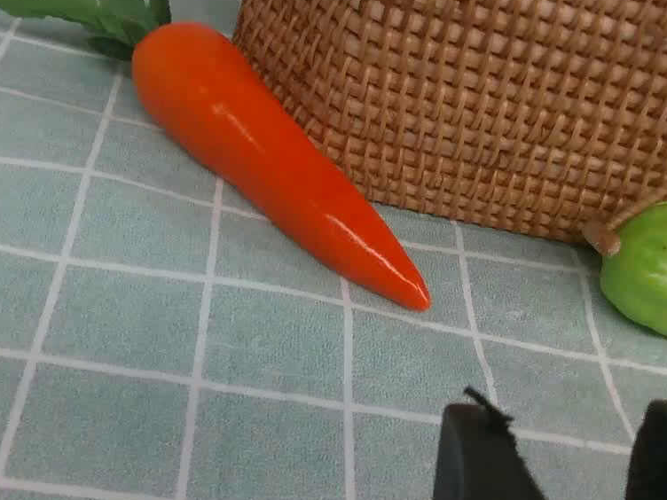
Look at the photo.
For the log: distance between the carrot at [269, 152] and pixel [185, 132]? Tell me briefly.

About 3.7cm, straight-line.

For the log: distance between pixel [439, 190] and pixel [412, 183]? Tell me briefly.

About 1.1cm, straight-line.

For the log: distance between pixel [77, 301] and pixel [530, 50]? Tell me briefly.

About 16.9cm, straight-line.

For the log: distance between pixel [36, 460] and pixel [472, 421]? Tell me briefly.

About 14.2cm, straight-line.

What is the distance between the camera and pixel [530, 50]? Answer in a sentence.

The depth is 27.3cm.

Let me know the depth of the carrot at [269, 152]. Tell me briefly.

Around 29.0cm.

